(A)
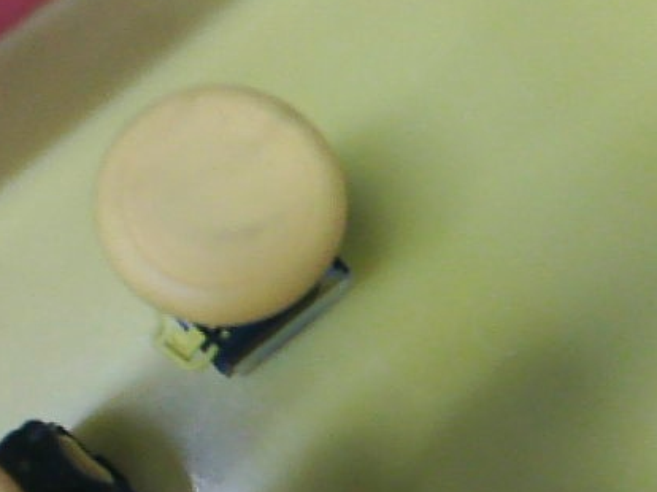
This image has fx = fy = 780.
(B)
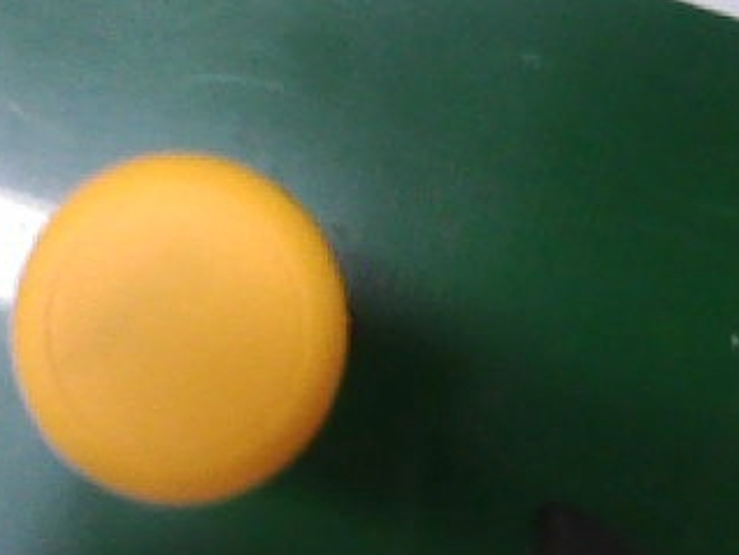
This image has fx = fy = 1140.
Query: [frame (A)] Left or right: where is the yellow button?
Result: Left
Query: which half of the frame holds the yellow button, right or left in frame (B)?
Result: Left
